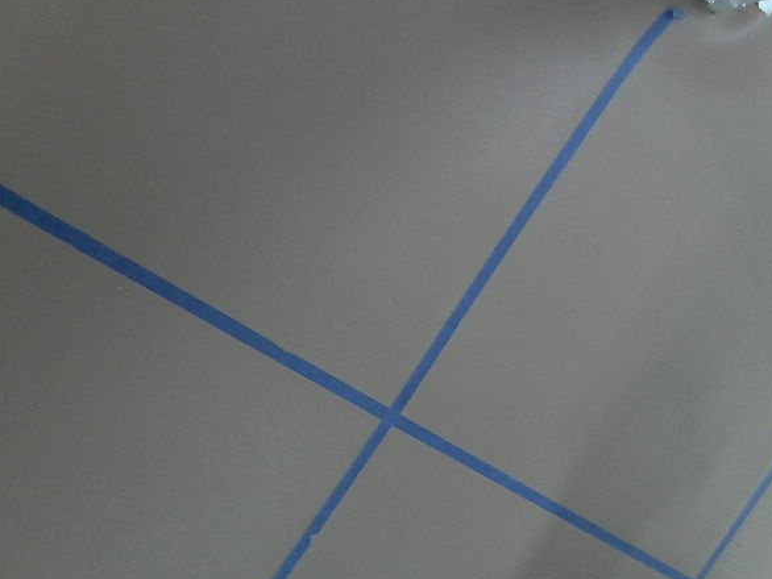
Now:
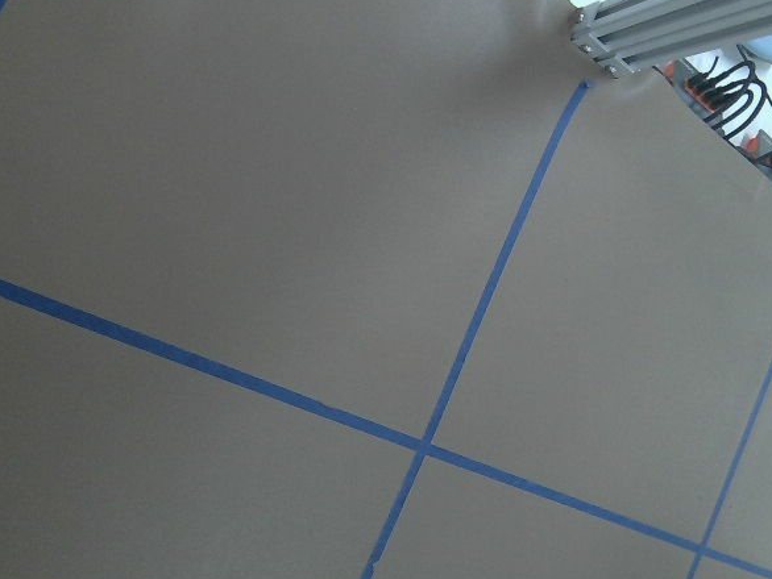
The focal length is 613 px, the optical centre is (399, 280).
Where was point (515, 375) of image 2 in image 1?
[517, 353]
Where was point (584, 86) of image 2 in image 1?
[669, 14]
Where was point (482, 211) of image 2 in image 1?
[512, 149]
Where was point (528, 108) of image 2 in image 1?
[594, 31]
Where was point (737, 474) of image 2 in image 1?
[755, 510]
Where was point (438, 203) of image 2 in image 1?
[458, 129]
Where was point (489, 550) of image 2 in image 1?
[449, 543]
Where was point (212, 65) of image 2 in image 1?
out of view
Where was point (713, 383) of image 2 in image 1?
[751, 404]
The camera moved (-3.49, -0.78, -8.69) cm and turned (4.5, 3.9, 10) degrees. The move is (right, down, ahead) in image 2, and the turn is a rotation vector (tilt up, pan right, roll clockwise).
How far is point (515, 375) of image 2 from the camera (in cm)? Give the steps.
Same point in image 1: (517, 353)
Lens distortion: small
With the camera's turn undone = (517, 353) rotated by (-4.5, -3.9, -10) degrees = (490, 383)
Disparity in x = 490 - 515 = -25 px
Pixels from centre = 490 - 399 = 91 px
Depth = (focal length * move right - pixels from centre * move ahead) / disparity = (613 * (-3.49) - 91 * (-8.69)) / (-25) = (-2139.37 - (-790.79)) / (-25) = -1348.58 / (-25) = 53.9 cm
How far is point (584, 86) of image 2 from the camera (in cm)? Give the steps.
Same point in image 1: (669, 14)
Lens distortion: small
With the camera's turn undone = (669, 14) rotated by (-4.5, -3.9, -10) degrees = (570, 38)
Disparity in y = 38 - 86 = -48 px
Pixels from centre = 38 - 280 = -242 px
Depth = (focal length * move down - pixels from centre * move ahead) / disparity = (613 * (-0.78) - (-242) * (-8.69)) / (-48) = (-478.14 - 2102.98) / (-48) = -2581.12 / (-48) = 53.8 cm
